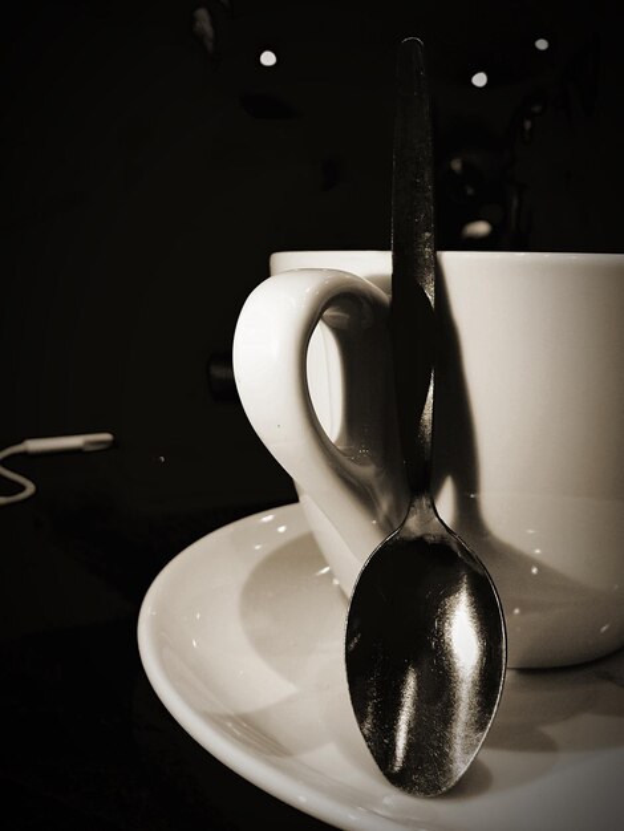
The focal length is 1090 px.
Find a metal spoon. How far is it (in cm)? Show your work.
Location: (420, 564)
Endpoints: (409, 39), (430, 793)
Size in the image = √((430 - 409)² + (793 - 39)²) = 754 px
True size ≈ 13.4 cm
Depth = focal length · true size / size in the image = 1090 · 13.4 / 754 = 19.4 cm
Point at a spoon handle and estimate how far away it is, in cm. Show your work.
Location: (414, 264)
Endpoints: (410, 37), (414, 495)
Size in the image = √((414 - 410)² + (495 - 37)²) = 458 px
True size ≈ 8.4 cm
Depth = focal length · true size / size in the image = 1090 · 8.4 / 458 = 20.0 cm
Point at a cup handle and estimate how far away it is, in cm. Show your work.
Location: (363, 394)
Endpoints: (288, 272), (371, 548)
Size in the image = √((371 - 288)² + (548 - 272)²) = 288 px
True size ≈ 5.2 cm
Depth = focal length · true size / size in the image = 1090 · 5.2 / 288 = 19.7 cm
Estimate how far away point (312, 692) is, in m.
0.204
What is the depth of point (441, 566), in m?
0.197
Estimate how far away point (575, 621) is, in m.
0.214
